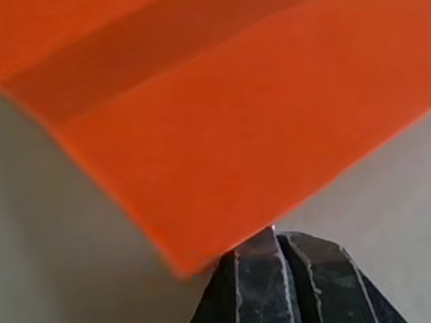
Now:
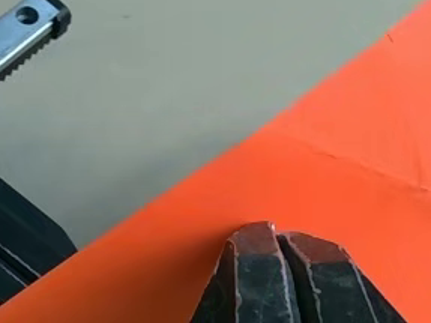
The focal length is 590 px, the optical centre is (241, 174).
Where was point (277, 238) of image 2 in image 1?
on the gripper
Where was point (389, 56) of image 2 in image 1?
out of view
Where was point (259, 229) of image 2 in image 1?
on the gripper
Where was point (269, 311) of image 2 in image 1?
on the gripper
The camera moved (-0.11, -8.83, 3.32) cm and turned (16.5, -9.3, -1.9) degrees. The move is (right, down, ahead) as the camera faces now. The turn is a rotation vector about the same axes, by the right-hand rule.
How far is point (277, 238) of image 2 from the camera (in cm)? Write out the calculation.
Match in image 1: it moves with the camera, so can't triangulate
Depth: about 9.1 cm
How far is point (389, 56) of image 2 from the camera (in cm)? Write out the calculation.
Match in image 1: out of view, so can't triangulate
Depth: about 12.5 cm
